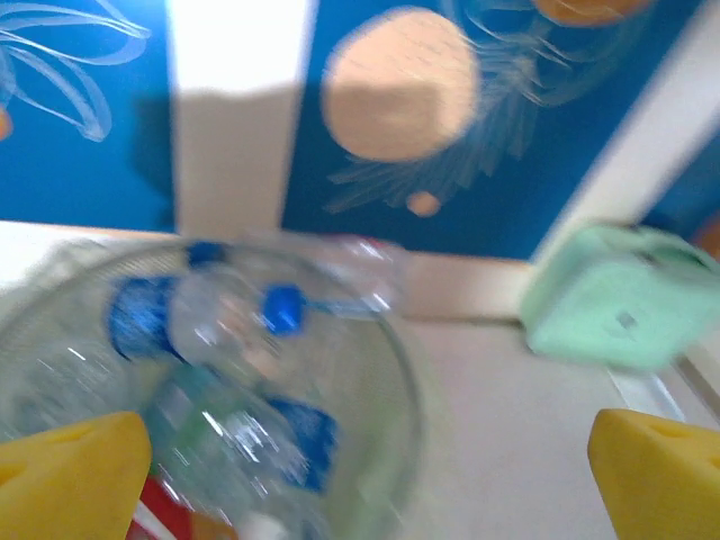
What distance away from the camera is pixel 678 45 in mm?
499

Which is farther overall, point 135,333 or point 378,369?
point 378,369

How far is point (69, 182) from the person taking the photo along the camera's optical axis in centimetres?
49.6

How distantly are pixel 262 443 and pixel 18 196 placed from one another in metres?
0.461

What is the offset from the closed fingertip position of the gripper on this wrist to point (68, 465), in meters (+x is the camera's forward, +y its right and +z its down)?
(-0.023, -0.049, -0.003)

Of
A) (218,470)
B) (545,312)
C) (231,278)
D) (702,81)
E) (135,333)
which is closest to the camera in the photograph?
(218,470)

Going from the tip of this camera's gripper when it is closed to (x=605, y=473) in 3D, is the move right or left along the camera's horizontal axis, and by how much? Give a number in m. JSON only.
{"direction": "right", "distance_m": 0.048}

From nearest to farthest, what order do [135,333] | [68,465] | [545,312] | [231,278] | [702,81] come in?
[68,465]
[135,333]
[231,278]
[702,81]
[545,312]

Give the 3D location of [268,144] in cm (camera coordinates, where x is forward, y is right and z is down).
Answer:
(50.5, -10.6, -14.3)

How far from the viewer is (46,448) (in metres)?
0.075

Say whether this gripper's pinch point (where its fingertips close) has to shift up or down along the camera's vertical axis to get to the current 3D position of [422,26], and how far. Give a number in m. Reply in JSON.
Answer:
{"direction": "up", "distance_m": 0.279}

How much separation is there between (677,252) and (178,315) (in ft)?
2.263

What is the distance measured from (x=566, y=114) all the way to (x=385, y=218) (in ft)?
0.850

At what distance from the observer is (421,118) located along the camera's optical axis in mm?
512

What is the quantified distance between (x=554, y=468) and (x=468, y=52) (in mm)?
545

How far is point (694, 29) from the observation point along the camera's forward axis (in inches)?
19.26

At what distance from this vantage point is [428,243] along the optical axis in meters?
0.654

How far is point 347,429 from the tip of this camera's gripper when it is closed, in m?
0.205

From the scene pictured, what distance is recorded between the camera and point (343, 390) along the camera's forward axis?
313 millimetres

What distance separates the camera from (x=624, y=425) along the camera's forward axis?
0.268ft

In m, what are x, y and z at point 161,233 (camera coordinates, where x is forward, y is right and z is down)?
(0.565, -0.256, -0.046)

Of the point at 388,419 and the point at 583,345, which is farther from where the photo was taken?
the point at 583,345

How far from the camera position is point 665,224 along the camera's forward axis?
27.78 inches

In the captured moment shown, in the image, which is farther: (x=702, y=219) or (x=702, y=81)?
(x=702, y=219)

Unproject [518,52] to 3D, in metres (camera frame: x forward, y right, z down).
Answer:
(0.475, 0.170, -0.235)

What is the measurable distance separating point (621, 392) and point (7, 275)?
0.933 meters

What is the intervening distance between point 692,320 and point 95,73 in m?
0.847
